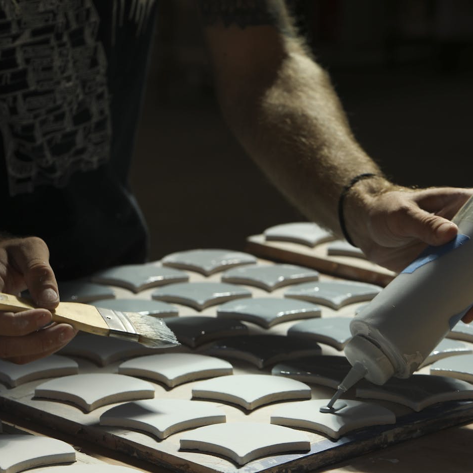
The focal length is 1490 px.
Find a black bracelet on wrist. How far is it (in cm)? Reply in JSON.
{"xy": [343, 200], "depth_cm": 138.2}
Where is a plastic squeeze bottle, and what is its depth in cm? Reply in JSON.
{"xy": [445, 280], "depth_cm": 114.5}
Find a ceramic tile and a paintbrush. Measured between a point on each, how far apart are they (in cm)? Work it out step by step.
Ceramic tile: at (245, 441), depth: about 108.5 cm
Paintbrush: at (63, 312), depth: about 114.0 cm
Difference in the image plane: about 16.7 cm
Depth difference = 114.0 - 108.5 = 5.5 cm
Distance = sqrt(difference in the image plane^2 + depth difference^2) = sqrt(16.7^2 + 5.5^2) = 17.6 cm
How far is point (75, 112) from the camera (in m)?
1.547
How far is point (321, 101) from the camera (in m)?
1.557
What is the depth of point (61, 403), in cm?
118.0
